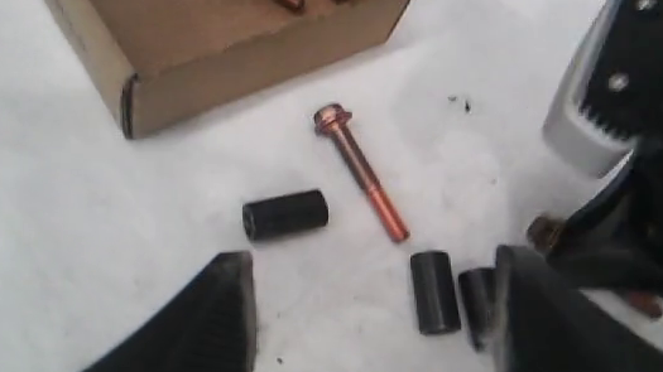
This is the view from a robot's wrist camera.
Toward the cardboard box located at [265, 56], the single black sleeve located at [286, 216] must move in the image in this vertical direction: up.
Toward the cardboard box located at [265, 56], the loose copper bolt located at [360, 172] must move in the image in this vertical direction: up.
